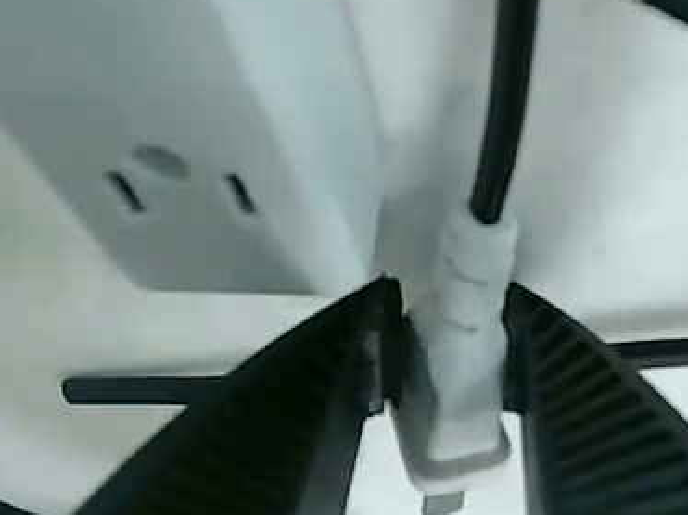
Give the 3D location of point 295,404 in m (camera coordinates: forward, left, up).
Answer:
(0.107, 0.006, -0.018)

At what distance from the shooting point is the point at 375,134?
105 millimetres

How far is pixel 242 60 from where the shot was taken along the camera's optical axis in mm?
73

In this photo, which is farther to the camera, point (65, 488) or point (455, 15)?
point (65, 488)

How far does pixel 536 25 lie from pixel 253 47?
3.3 cm

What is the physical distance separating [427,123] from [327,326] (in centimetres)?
3.3

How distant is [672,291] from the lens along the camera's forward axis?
0.119m

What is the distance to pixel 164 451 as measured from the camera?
0.098m

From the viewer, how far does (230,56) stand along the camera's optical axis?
0.239 feet

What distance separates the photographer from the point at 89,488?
0.230m

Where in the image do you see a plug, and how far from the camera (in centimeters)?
[453, 375], 11.7 centimeters

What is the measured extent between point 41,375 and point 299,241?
0.109 meters

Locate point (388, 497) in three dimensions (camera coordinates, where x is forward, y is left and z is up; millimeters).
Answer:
(196, -10, -54)

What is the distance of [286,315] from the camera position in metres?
0.146

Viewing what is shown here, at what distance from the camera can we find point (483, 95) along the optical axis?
0.098 meters

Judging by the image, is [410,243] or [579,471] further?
[410,243]

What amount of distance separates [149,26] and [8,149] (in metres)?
0.062

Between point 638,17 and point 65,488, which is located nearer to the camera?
point 638,17
